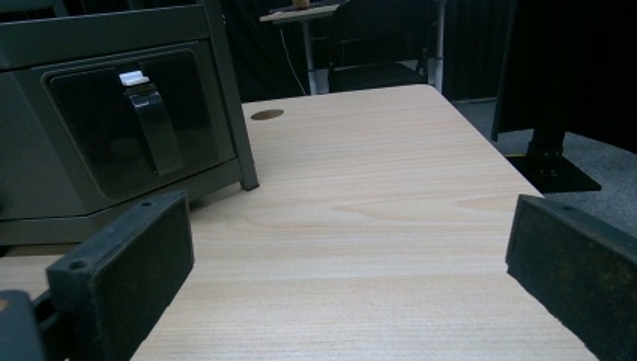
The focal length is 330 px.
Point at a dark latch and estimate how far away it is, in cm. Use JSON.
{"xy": [153, 127], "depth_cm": 27.4}
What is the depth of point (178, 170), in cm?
30.7
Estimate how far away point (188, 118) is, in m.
0.301
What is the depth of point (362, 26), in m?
1.402
